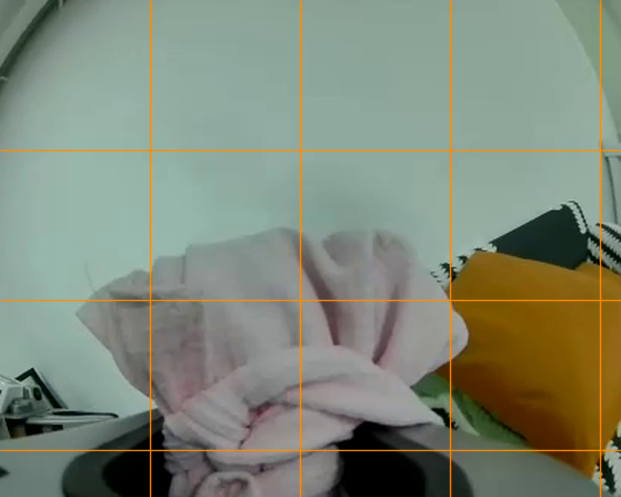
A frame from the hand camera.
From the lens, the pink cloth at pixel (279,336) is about 8.0 cm away.
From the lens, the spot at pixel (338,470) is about 6.6 cm away.
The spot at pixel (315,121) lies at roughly 64.2 cm from the camera.
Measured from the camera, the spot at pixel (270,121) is 63.7 cm away.
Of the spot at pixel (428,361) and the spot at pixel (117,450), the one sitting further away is the spot at pixel (428,361).
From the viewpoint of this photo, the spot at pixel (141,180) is 62.9 cm away.
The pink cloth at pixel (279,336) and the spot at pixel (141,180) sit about 81.0 cm from each other.
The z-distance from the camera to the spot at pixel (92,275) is 66.0 cm.
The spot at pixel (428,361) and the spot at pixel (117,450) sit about 11.9 cm from each other.
